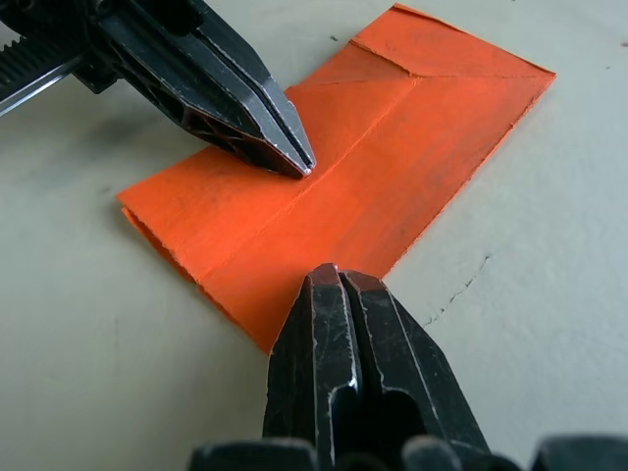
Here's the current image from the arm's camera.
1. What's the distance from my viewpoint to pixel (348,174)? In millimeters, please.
125 millimeters.
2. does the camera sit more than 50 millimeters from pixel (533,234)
Yes.
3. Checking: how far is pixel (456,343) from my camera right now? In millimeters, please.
100 millimeters.
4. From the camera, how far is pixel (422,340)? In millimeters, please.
69 millimeters.
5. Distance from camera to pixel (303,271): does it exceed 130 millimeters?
No.
